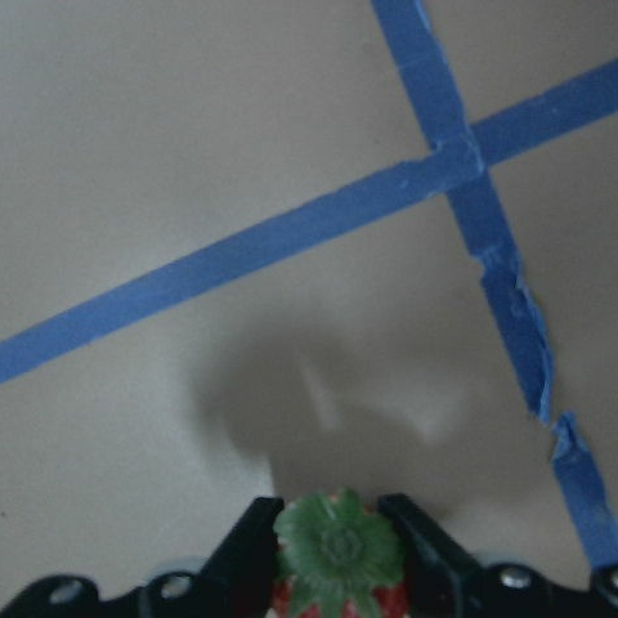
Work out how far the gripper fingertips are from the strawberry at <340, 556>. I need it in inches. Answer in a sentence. From the fingertips, the distance to the strawberry at <340, 556> comes to 1.3 inches.
